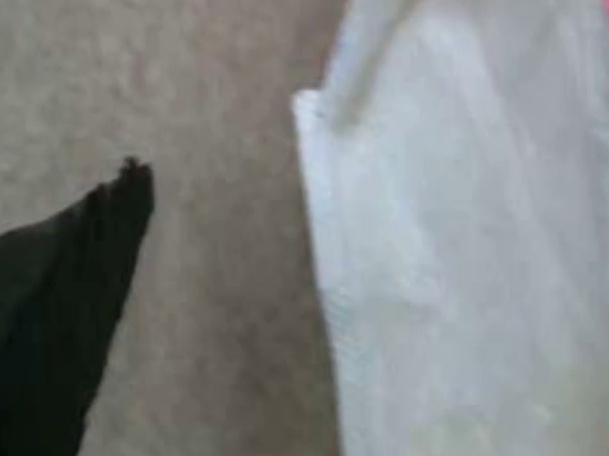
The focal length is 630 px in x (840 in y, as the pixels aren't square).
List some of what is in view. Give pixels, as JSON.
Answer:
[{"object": "snack packet", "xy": [554, 241]}]

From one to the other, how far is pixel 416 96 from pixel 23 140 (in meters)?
0.08

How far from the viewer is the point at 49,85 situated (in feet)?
0.46

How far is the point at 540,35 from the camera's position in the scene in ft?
0.34

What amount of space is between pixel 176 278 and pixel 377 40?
0.182ft

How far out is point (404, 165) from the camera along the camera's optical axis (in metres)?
0.12

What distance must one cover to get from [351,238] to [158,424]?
49mm

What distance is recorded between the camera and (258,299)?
13.1 centimetres

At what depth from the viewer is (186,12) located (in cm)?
14.0

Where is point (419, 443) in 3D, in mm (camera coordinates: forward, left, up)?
(112, -21, -29)

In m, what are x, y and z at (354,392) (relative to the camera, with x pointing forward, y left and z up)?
(0.119, -0.010, -0.023)

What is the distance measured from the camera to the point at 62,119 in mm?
138

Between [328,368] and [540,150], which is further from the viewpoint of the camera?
[328,368]

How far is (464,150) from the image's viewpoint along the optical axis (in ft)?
0.36

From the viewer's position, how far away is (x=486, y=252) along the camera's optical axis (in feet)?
0.35

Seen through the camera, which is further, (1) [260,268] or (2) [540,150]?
(1) [260,268]
